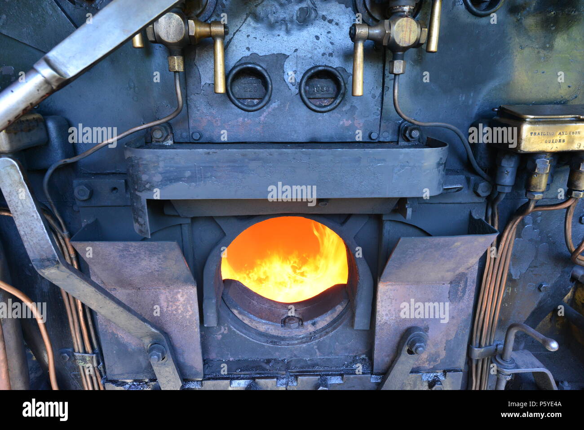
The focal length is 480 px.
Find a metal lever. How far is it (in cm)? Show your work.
Position in the image: (405, 359)
Edges: (389, 389), (421, 328)
Size in the image = √((421 − 389)² + (389 − 328)²) = 69 px
Actual size ≈ 19.2 cm
Depth = focal length × actual size ÷ size in the image = 480 × 19.2 ÷ 69 = 133.6 cm
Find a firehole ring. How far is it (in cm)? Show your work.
Position in the image: (279, 313)
Edges: (219, 308), (357, 282)
Size in the image = √((357 − 219)² + (308 − 282)²) = 140 px
Actual size ≈ 43.4 cm
Depth = focal length × actual size ÷ size in the image = 480 × 43.4 ÷ 140 = 148.8 cm
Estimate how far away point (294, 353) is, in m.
1.44
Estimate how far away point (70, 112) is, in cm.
120.0
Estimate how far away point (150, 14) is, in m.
0.90
